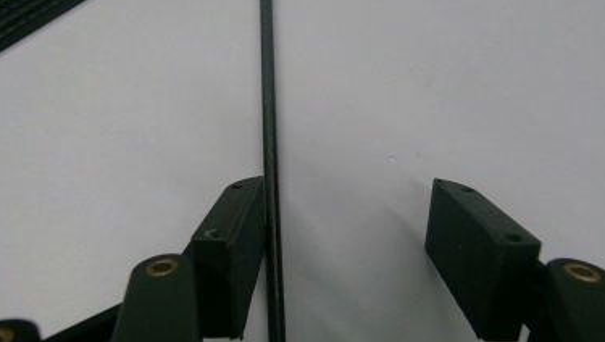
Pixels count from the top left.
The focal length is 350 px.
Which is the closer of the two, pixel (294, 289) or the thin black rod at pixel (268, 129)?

Pixel (294, 289) is closest.

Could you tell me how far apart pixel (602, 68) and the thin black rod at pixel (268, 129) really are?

Around 5.6 in, point to point.

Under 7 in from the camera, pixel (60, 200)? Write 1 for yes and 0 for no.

1

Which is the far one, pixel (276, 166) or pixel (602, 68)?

I think pixel (602, 68).

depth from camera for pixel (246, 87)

Around 5.4 in.

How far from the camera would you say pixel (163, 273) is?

Approximately 2.5 in.

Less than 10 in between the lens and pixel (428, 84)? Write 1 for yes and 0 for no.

1

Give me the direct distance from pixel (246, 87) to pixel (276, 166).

About 1.4 in apart.

